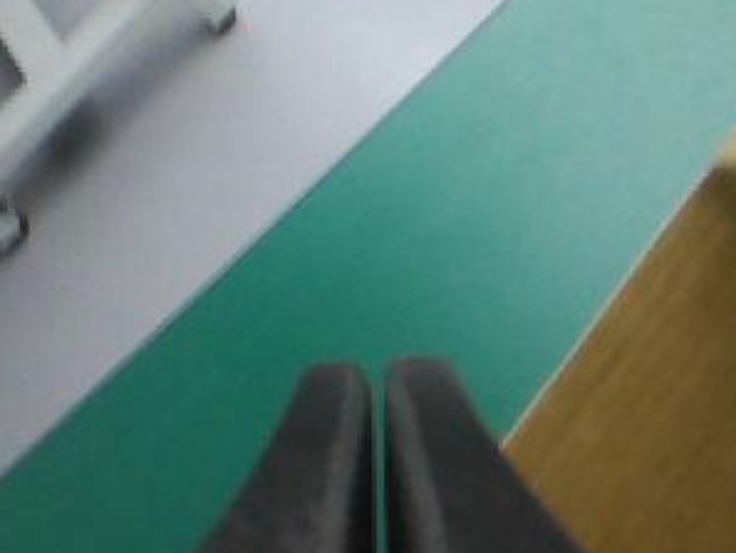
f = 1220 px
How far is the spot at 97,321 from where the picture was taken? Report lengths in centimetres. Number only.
181

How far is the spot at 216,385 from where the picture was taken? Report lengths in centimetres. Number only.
60

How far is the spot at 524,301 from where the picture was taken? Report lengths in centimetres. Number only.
53

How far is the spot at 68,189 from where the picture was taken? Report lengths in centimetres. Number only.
199

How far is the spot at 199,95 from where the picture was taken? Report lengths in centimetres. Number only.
192

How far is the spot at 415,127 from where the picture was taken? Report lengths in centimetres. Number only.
60

